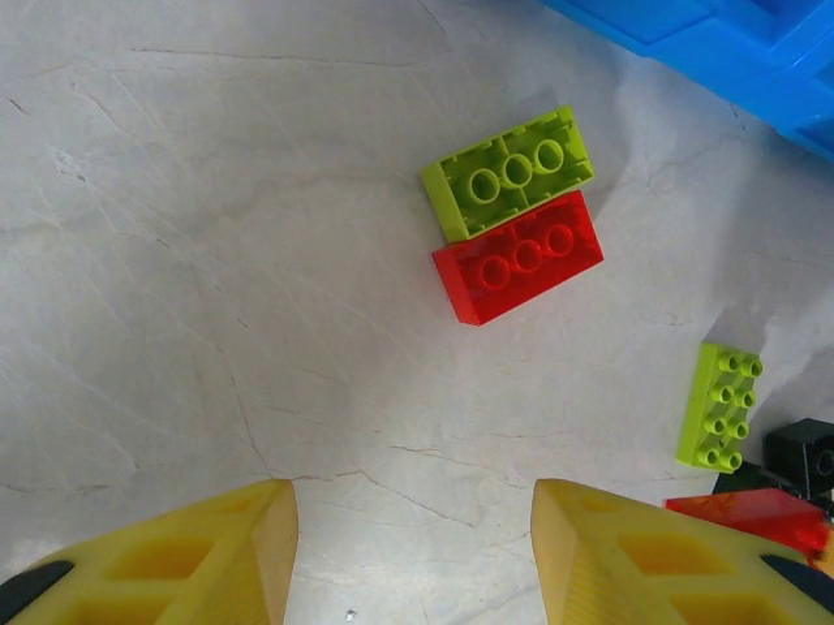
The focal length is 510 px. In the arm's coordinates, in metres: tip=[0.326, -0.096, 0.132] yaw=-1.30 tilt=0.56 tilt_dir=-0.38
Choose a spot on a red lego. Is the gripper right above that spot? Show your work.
Red lego: pixel (499, 270)
Spot straight below the gripper: (306, 399)
Offset right in the image ≈ 0.071 m
Offset up in the image ≈ 0.051 m
Image right, in the arm's axes = (cos(yaw), sin(yaw)) = (cos(-1.30), sin(-1.30)) = (0.267, -0.964)
Image up, in the arm's axes = (-sin(yaw), cos(yaw)) = (0.964, 0.267)
Move = offset right × image right + offset up × image up = 0.071 × (0.267, -0.964) + 0.051 × (0.964, 0.267) = (0.068, -0.055) m
Goal = tip + move = (0.326, -0.096) + (0.068, -0.055) = (0.394, -0.151) m
Distance to move = √(0.068² + (-0.055)²) = 0.087 m
Lined up (within 0.02 m)? 0.087 ≥ 0.02, so no
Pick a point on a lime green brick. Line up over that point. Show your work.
Lime green brick: pixel (516, 169)
Spot straight below the gripper: (306, 399)
Offset right in the image ≈ 0.080 m
Offset up in the image ≈ 0.091 m
Image right, in the arm's axes = (cos(yaw), sin(yaw)) = (cos(-1.30), sin(-1.30)) = (0.267, -0.964)
Image up, in the arm's axes = (-sin(yaw), cos(yaw)) = (0.964, 0.267)
Move = offset right × image right + offset up × image up = 0.080 × (0.267, -0.964) + 0.091 × (0.964, 0.267) = (0.109, -0.053) m
Goal = tip + move = (0.326, -0.096) + (0.109, -0.053) = (0.435, -0.149) m
Distance to move = √(0.109² + (-0.053)²) = 0.121 m
Lined up before the move (within 0.02 m)? 0.121 ≥ 0.02, so no
